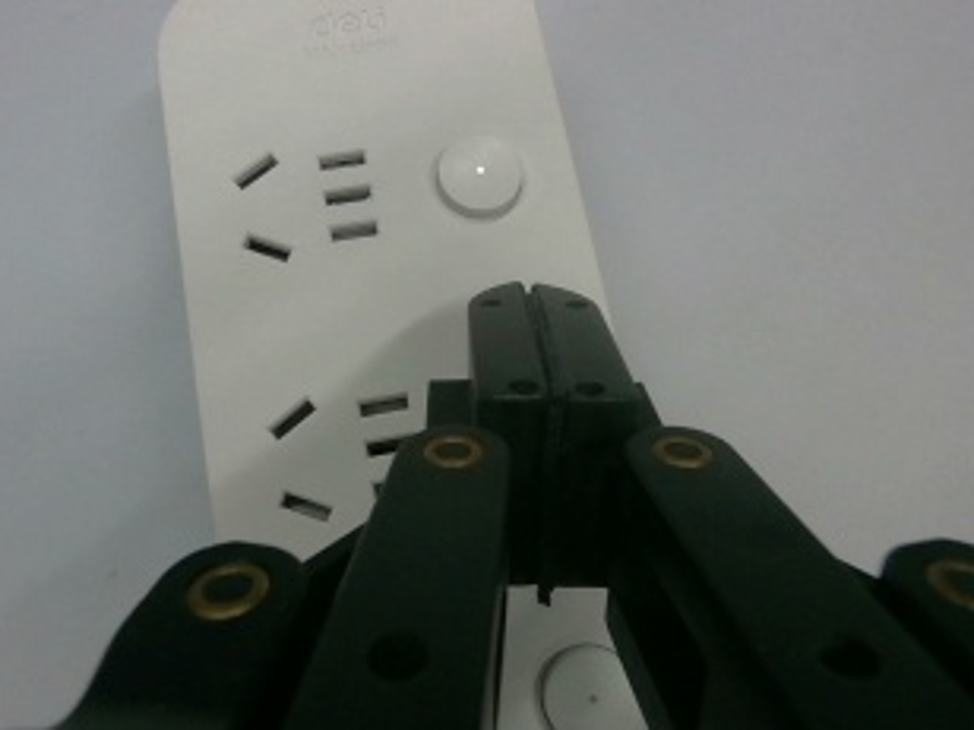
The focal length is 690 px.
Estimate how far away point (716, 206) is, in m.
0.15
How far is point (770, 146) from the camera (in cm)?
15.8
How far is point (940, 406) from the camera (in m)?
0.15
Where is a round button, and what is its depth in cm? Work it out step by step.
Location: (485, 175)
Edges: (437, 176), (523, 176)
Size in pixels = 523 − 437 = 86 px
Real size ≈ 1.5 cm
Distance from the camera = focal length × real size / size in pixels = 690 × 1.5 / 86 = 12.0 cm
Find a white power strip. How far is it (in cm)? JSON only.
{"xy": [365, 238], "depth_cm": 11.7}
